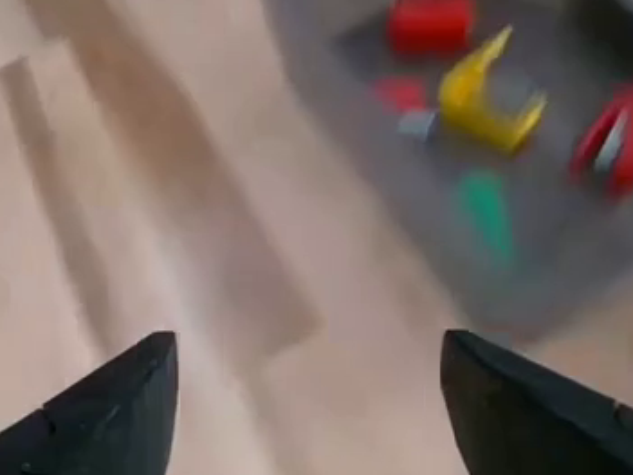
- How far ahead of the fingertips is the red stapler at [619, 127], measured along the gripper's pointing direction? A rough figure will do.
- 14 centimeters.
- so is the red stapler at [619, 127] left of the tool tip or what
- No
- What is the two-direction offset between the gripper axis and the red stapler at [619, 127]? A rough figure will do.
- 13 centimeters right and 2 centimeters up.
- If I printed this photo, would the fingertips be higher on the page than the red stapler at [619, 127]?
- No.
